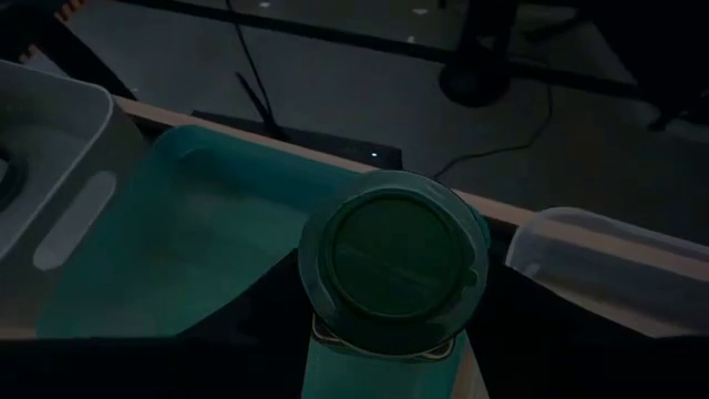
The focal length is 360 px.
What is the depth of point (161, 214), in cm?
23.4
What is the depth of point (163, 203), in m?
0.229
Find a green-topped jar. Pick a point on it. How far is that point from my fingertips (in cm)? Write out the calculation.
Where the fingertips would meet: pixel (391, 262), depth ~ 10.9 cm
Green-topped jar: pixel (392, 258), depth ~ 8.5 cm
Forward = object depth - fingertip depth = 8.5 - 10.9 = -2.4 cm
Right of the fingertips ~ -0.2 cm
Down from the fingertips ~ -0.5 cm
Straight-line distance = sqrt(forward**2 + right**2 + down**2) = sqrt((-2.4)**2 + (-0.2)**2 + (-0.5)**2) = 2.5 cm
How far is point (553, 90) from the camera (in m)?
1.324
